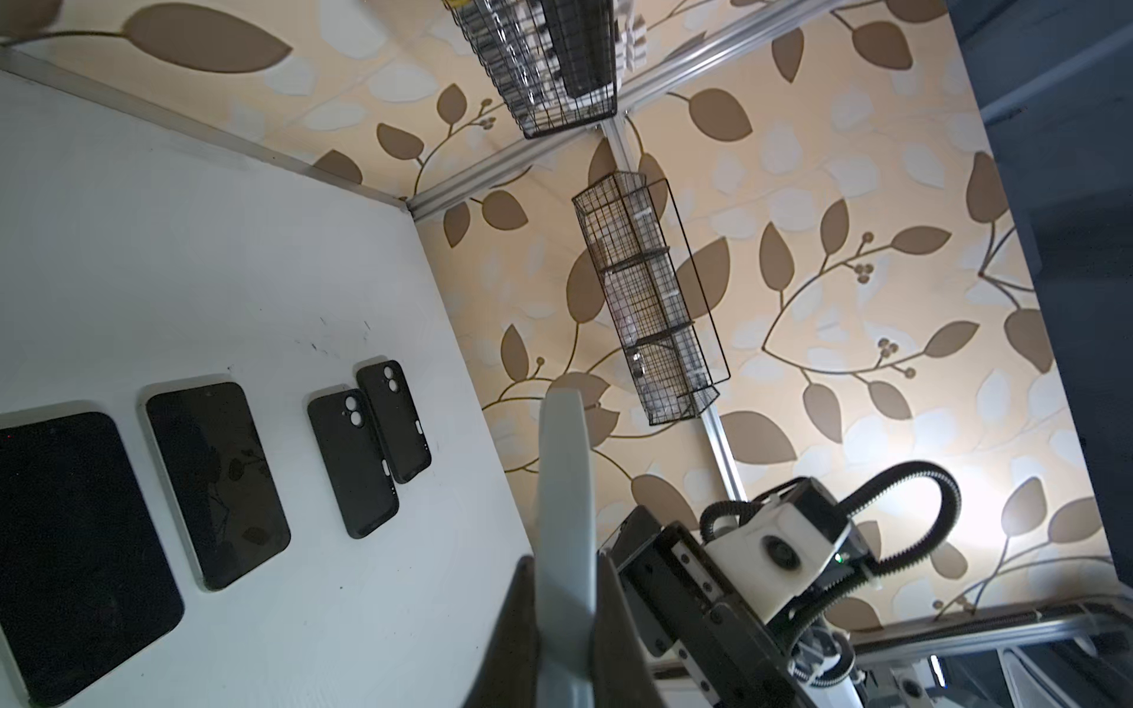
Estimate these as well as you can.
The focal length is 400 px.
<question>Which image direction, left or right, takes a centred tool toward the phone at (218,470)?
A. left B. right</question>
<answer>A</answer>
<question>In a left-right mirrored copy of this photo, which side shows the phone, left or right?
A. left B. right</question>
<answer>B</answer>
